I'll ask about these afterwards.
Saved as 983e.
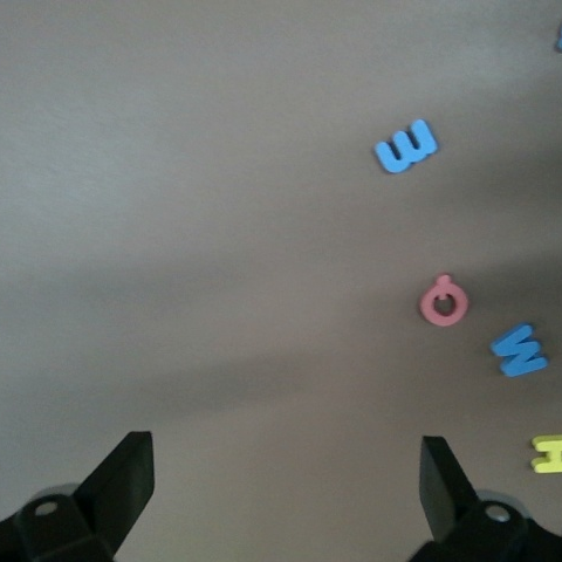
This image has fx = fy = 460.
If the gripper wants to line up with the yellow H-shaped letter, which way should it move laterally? right
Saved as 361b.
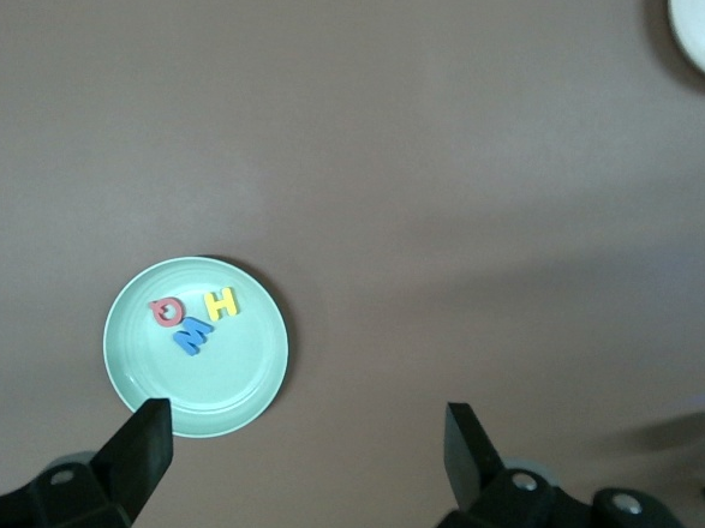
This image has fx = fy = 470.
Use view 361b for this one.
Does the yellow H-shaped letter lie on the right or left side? left
